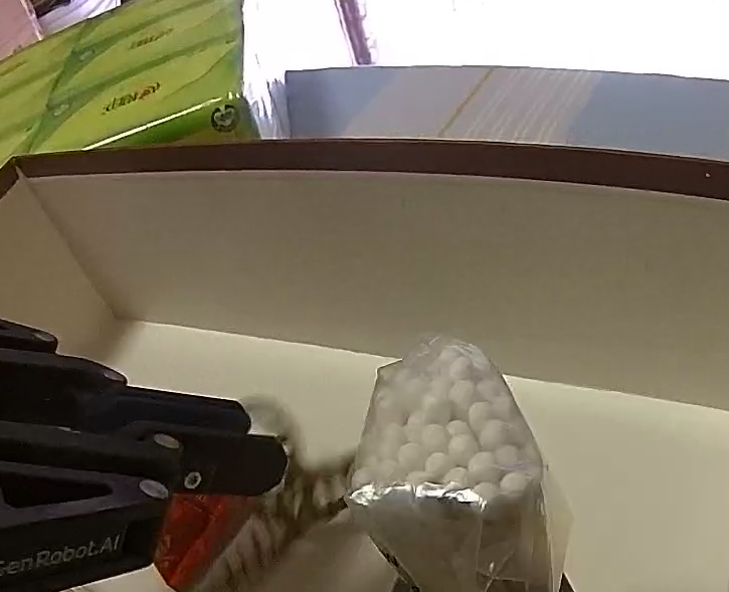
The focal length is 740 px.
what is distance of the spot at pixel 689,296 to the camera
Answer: 9.1 inches
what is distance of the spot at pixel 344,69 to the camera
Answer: 22.0 inches
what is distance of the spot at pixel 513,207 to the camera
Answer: 9.4 inches
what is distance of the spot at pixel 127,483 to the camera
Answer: 6.0 inches
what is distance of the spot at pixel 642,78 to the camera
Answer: 18.0 inches
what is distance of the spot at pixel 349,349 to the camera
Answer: 13.6 inches
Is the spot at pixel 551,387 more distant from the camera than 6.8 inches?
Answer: Yes
